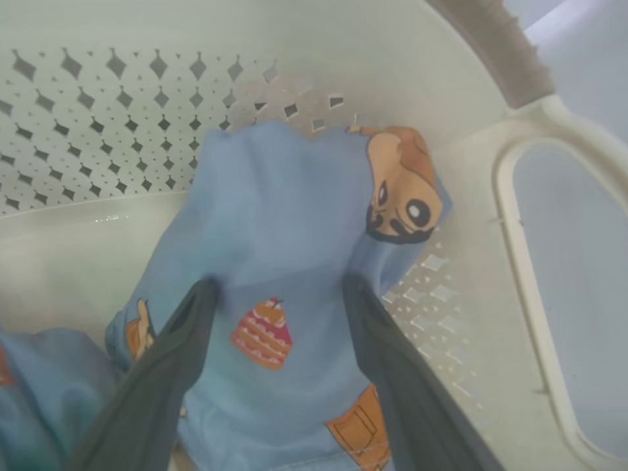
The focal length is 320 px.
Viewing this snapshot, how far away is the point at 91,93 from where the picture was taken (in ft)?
0.316

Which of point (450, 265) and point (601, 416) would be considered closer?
point (450, 265)

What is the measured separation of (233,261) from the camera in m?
0.102

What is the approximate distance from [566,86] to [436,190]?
0.366 m

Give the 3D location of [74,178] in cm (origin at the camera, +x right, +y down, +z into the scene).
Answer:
(-10.1, -2.4, 12.9)

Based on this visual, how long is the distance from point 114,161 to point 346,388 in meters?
0.129

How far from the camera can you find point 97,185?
0.137 meters

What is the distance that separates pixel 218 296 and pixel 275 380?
38 mm

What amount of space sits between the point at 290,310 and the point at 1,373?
110 millimetres

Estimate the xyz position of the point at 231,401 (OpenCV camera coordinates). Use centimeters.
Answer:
(-3.0, 6.2, 11.5)

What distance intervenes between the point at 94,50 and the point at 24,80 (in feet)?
0.075

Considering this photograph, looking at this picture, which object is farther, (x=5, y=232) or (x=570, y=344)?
(x=570, y=344)

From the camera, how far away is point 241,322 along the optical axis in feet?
0.354

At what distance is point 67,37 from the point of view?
3.10 inches

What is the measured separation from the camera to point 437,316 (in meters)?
0.134

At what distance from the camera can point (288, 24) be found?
9.6 cm

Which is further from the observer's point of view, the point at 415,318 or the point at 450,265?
the point at 415,318

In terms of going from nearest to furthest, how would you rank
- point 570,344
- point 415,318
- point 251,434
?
point 251,434, point 415,318, point 570,344

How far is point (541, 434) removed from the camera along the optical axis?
105 mm

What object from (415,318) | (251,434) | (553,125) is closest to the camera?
(553,125)

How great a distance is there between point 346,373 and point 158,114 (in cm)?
11.4

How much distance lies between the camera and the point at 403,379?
0.223 feet

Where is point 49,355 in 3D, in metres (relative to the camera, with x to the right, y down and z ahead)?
(-0.111, 0.051, 0.124)
